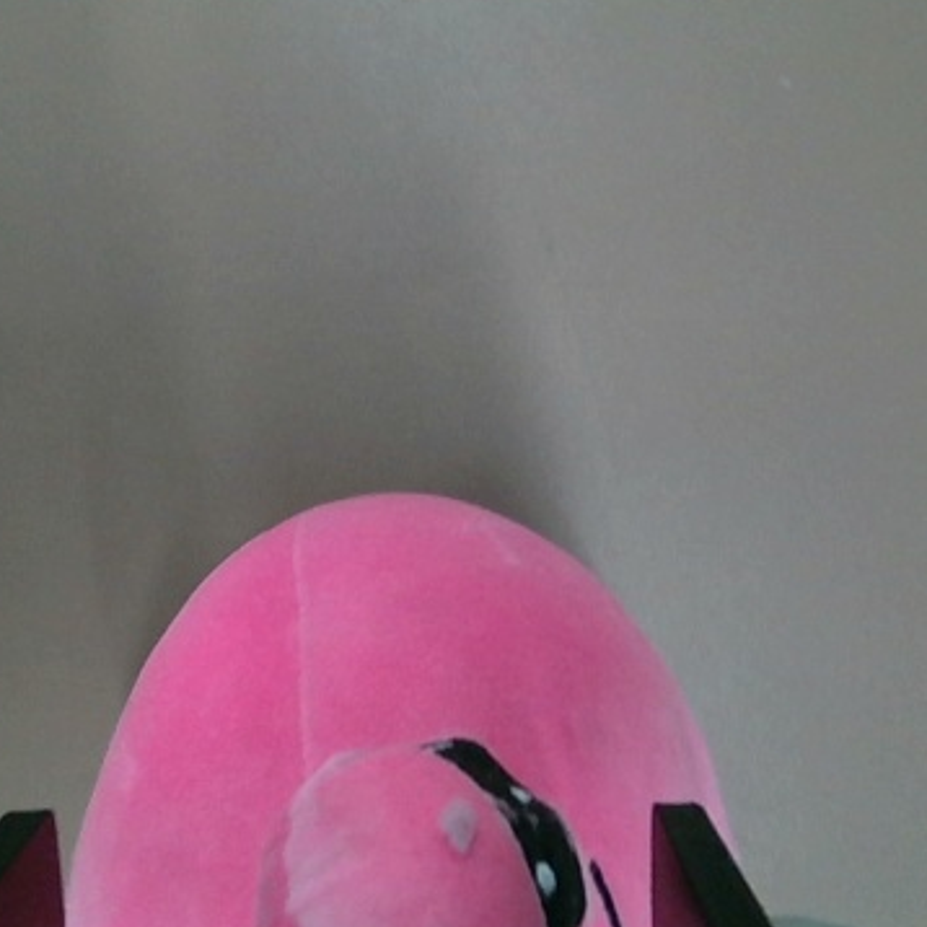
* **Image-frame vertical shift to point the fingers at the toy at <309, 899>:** down
